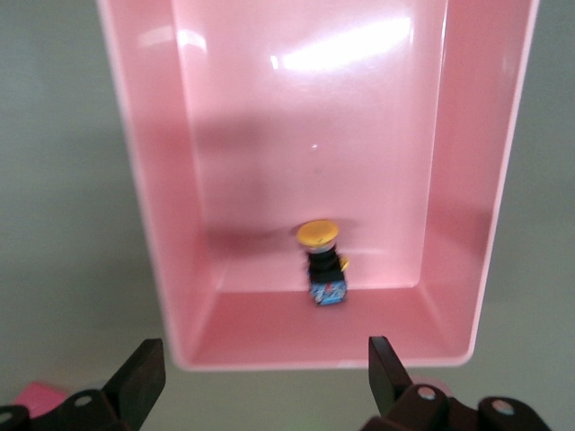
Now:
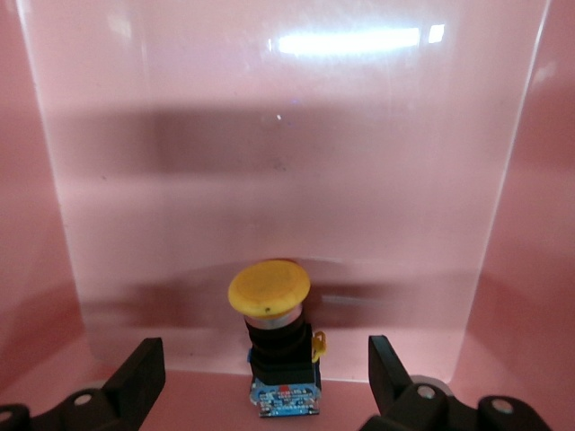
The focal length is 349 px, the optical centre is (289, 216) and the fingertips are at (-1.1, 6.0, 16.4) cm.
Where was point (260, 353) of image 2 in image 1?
[315, 268]
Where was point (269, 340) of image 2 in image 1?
[320, 259]
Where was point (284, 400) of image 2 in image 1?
[328, 294]
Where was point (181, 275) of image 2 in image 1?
[268, 233]
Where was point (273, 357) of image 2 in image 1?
[322, 269]
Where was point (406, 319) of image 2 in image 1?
[389, 246]
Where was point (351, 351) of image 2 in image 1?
[361, 268]
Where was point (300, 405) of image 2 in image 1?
[336, 296]
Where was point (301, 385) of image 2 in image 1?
[337, 284]
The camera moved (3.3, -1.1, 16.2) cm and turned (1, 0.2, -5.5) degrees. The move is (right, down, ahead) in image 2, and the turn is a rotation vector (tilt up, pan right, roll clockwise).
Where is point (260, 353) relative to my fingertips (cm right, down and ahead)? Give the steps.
In image 1: (315, 268)
Lens distortion: small
Without the rotation = (315, 268) rotated by (-1, -0.2, 5.5) degrees = (308, 276)
Parallax in y = 276 - 353 = -77 px
Pixels from centre = 276 - 216 = 60 px
Depth = (focal length * move down - pixels from centre * move ahead) / parallax = (349 * (-1.1) - 60 * 16.2) / (-77) = (-383.9 - 972) / (-77) = -1355.9 / (-77) = 17.6 cm
Right of the camera = (x - centre x) * depth / focal length = (260 - 289) * 17.6 / 349 = -1.5 cm
Down from the camera = (y - centre y) * depth / focal length = (353 - 216) * 17.6 / 349 = 6.9 cm
Offset = (right, down, depth) - fingertips = (-1.5, 6.9, 17.6) - (-1.1, 6.0, 16.4) = (-0.4, 0.9, 1.2) cm
Would the fingertips close on that exact spot? maybe
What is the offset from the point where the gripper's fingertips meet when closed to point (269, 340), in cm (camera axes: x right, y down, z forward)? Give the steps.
In image 1: (320, 259)
Lens distortion: small
Without the rotation = (320, 259) rotated by (-1, -0.2, 5.5) degrees = (314, 268)
Parallax in y = 268 - 340 = -72 px
Pixels from centre = 268 - 216 = 52 px
Depth = (focal length * move down - pixels from centre * move ahead) / parallax = (349 * (-1.1) - 52 * 16.2) / (-72) = (-383.9 - 842.4) / (-72) = -1226.3 / (-72) = 17.0 cm
Right of the camera = (x - centre x) * depth / focal length = (269 - 289) * 17.0 / 349 = -1.0 cm
Down from the camera = (y - centre y) * depth / focal length = (340 - 216) * 17.0 / 349 = 6.0 cm
Offset = (right, down, depth) - fingertips = (-1.0, 6.0, 17.0) - (-1.1, 6.0, 16.4) = (0.1, 0.0, 0.6) cm
Would the fingertips close on that exact spot? maybe
